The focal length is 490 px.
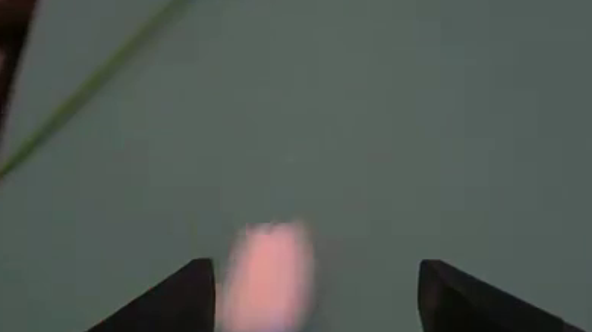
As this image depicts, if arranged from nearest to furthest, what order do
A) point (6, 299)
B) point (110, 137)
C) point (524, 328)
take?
point (524, 328), point (6, 299), point (110, 137)

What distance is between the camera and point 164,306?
0.254 ft

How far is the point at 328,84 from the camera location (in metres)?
0.241

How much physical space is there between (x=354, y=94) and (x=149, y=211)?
0.111m

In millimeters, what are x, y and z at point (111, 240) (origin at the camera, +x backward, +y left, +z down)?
(-223, 86, 34)

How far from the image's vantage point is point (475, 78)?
0.230m

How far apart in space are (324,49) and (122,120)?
4.29 inches

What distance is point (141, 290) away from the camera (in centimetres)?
21.0

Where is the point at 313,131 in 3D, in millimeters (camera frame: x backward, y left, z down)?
(-232, -8, -16)

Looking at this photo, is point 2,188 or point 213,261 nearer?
point 213,261

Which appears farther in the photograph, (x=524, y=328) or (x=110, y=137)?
(x=110, y=137)

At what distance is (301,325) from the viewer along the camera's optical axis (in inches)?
7.63

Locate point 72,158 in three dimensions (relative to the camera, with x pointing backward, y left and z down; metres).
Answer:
(-0.246, 0.114, -0.004)

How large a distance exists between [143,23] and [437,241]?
0.197 m

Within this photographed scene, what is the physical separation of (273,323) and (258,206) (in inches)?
2.48

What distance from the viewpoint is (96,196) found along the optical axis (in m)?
0.235

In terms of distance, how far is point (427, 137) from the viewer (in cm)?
22.1

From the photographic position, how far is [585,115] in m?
0.213

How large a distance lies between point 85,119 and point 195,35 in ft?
0.240

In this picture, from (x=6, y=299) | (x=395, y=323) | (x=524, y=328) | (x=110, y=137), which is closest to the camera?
(x=524, y=328)

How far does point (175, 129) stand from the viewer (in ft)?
0.800

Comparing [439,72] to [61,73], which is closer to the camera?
[439,72]

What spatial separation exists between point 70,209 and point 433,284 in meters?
0.193
